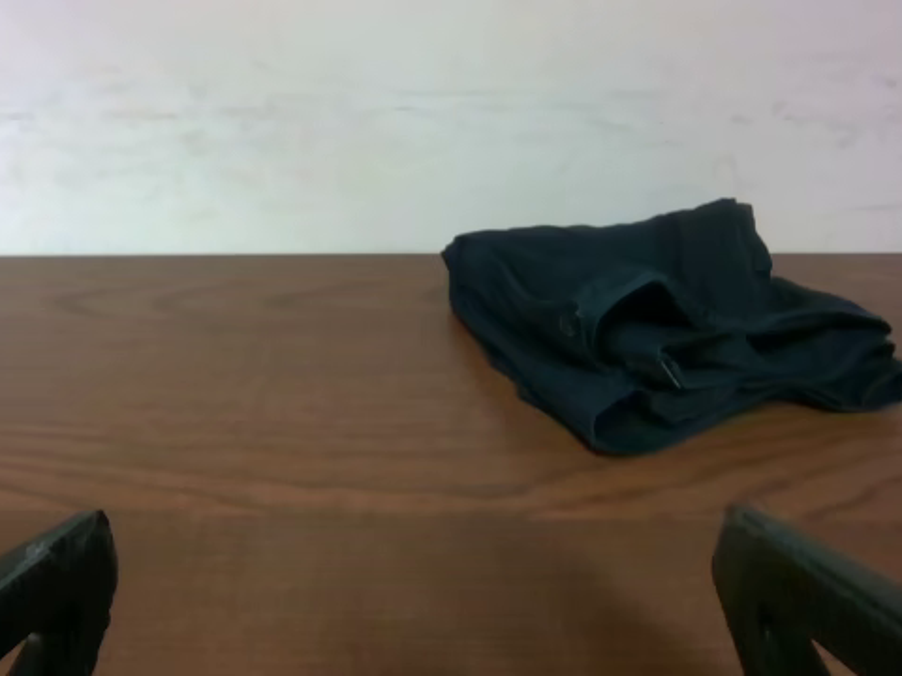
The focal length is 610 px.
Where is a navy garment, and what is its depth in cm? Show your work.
Pixel: (669, 322)
Edges: (485, 352), (854, 303)
Span in the image = √((854 - 485)² + (352 - 303)²) = 372 px
Actual span ≈ 24.1 cm
Distance = focal length · actual span / span in the image = 610 · 24.1 / 372 = 39.5 cm
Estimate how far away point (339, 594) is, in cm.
28.3
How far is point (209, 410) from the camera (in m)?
0.406
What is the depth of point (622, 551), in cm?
30.1
